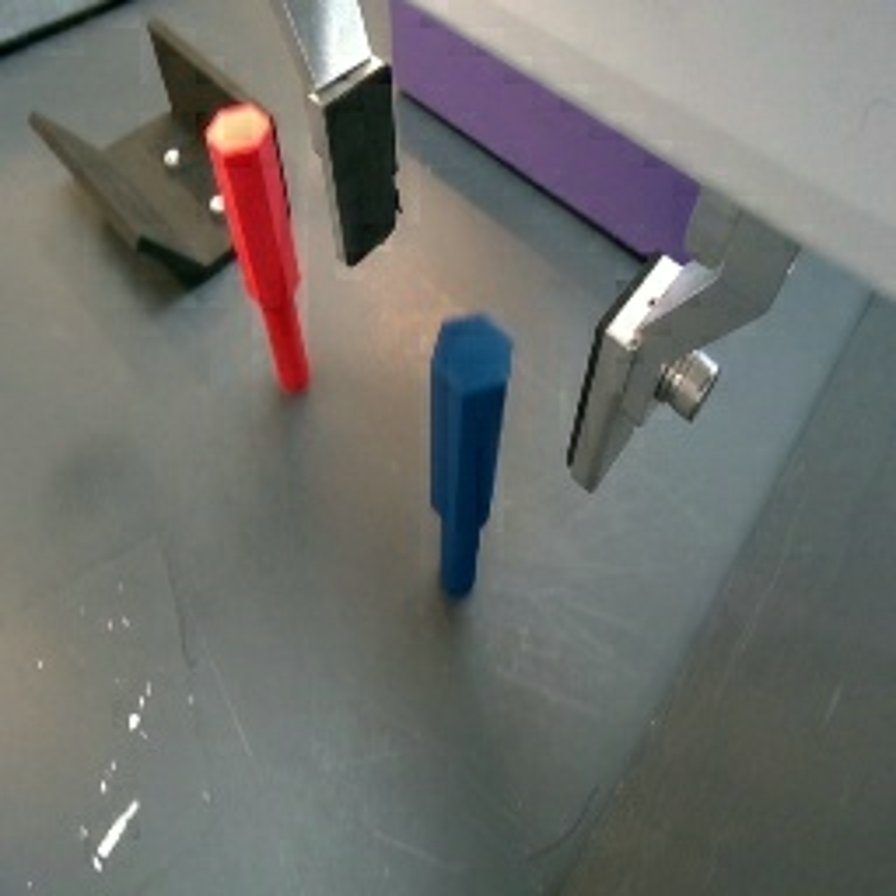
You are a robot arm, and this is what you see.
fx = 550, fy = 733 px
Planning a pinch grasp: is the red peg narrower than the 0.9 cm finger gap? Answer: no
